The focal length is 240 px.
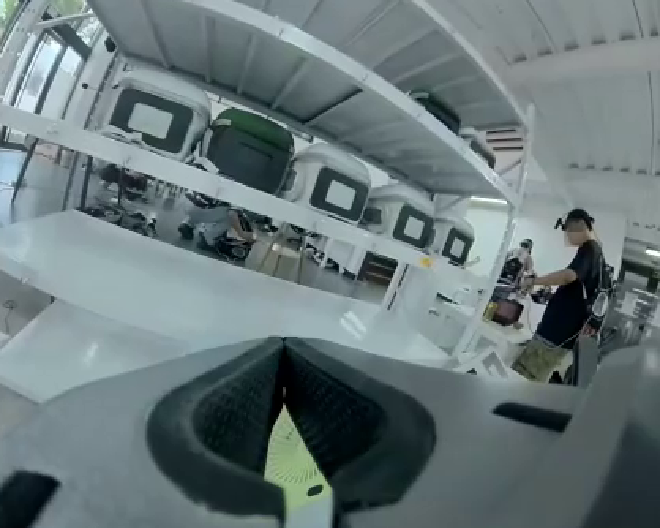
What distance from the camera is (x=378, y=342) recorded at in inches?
40.03

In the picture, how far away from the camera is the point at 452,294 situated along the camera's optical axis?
14.418 ft

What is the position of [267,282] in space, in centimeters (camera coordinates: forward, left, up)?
(115.8, 30.5, -9.6)

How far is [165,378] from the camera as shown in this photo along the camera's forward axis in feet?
0.218

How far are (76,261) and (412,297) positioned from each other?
177.2cm

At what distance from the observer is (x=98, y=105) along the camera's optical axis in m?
0.582

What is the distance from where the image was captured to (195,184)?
0.440 meters

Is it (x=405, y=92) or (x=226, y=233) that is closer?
(x=405, y=92)

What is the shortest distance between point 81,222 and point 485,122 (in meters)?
2.139

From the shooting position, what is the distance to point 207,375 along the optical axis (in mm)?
74

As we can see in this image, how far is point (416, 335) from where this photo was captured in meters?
1.308

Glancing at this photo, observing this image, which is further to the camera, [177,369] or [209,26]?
[209,26]

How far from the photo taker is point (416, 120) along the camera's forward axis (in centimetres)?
65.3

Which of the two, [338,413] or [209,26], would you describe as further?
[209,26]

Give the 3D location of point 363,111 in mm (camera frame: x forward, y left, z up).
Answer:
(753, -143, 538)

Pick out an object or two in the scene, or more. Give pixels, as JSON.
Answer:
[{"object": "fan", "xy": [285, 456]}]

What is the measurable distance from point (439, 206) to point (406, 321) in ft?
2.522

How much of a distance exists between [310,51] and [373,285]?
390.8 centimetres
